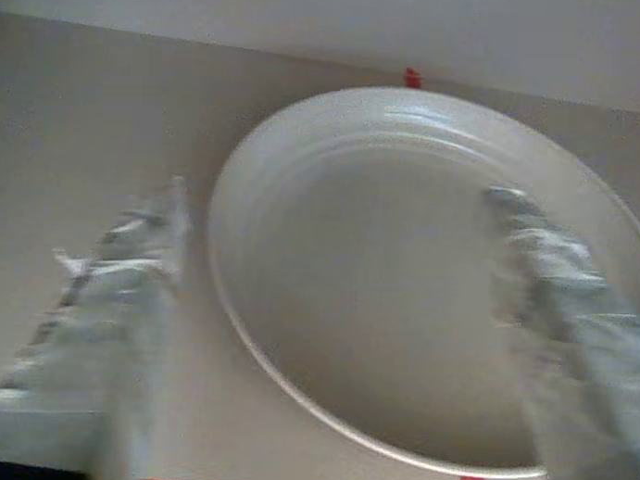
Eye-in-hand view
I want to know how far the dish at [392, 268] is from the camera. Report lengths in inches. That's 10.3 in.
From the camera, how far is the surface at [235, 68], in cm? Maybe 33.7 cm.
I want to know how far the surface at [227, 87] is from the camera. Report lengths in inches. Maybe 12.8 in.
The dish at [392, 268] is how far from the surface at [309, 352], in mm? It comes to 58 mm.
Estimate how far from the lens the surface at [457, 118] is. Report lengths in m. It's about 0.316 m away.
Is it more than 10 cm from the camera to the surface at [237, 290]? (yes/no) Yes.
